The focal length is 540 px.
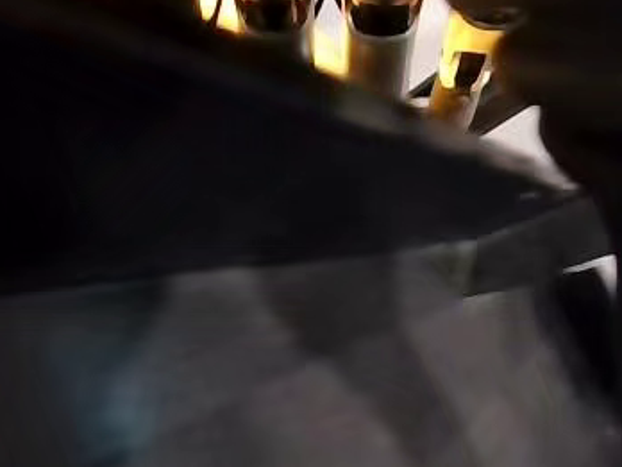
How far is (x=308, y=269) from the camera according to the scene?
0.295 feet

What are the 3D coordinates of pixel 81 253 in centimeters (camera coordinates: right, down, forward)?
(-2.8, 0.2, 6.5)

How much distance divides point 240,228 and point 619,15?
0.050 metres

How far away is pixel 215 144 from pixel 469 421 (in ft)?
0.229

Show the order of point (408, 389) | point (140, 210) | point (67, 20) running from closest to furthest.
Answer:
point (67, 20), point (140, 210), point (408, 389)

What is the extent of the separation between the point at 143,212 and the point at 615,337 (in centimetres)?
8.2

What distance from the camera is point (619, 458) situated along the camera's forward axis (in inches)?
5.28

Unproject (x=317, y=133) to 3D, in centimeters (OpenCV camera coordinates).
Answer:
(0.1, -1.2, 6.4)

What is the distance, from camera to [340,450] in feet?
0.247

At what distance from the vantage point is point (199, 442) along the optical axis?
0.067m

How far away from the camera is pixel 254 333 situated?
0.260 feet

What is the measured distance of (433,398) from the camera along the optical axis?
93 mm

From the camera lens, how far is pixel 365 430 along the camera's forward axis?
80 mm

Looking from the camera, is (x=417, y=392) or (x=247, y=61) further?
(x=417, y=392)

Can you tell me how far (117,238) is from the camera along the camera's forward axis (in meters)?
0.066

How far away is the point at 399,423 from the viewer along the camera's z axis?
0.280 ft

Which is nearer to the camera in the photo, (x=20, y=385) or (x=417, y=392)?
(x=20, y=385)

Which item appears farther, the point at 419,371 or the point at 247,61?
the point at 419,371

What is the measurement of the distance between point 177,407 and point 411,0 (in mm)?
68

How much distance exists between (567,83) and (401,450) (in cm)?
5.6

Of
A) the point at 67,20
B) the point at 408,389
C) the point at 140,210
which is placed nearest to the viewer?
the point at 67,20

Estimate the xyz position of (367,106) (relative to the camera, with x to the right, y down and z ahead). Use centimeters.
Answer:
(0.7, -1.6, 6.6)
